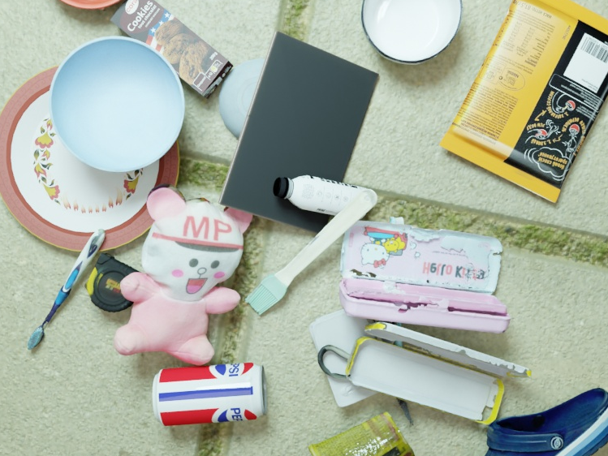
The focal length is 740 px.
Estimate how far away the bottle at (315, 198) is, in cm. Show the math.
Opposite edges: (274, 182), (353, 199)
Physical size across the line of sight ~ 9.6 cm
Size in pixels = sqrt((353 - 274)**2 + (199 - 182)**2) = 81 px
Depth = focal length * physical size / size in pixels = 740 * 9.6 / 81 = 87.7 cm
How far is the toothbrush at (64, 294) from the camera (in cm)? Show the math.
Opposite edges: (104, 230), (27, 349)
Physical size across the line of sight ~ 17.5 cm
Size in pixels = sqrt((104 - 27)**2 + (349 - 230)**2) = 142 px
Depth = focal length * physical size / size in pixels = 740 * 17.5 / 142 = 91.2 cm
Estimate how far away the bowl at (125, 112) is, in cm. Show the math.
Opposite edges: (50, 104), (185, 104)
Physical size across the line of sight ~ 15.6 cm
Size in pixels = 185 - 50 = 135 px
Depth = focal length * physical size / size in pixels = 740 * 15.6 / 135 = 85.5 cm
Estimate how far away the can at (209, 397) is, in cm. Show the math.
Opposite edges: (151, 398), (264, 389)
Physical size across the line of sight ~ 14.0 cm
Size in pixels = sqrt((264 - 151)**2 + (398 - 389)**2) = 113 px
Depth = focal length * physical size / size in pixels = 740 * 14.0 / 113 = 91.7 cm
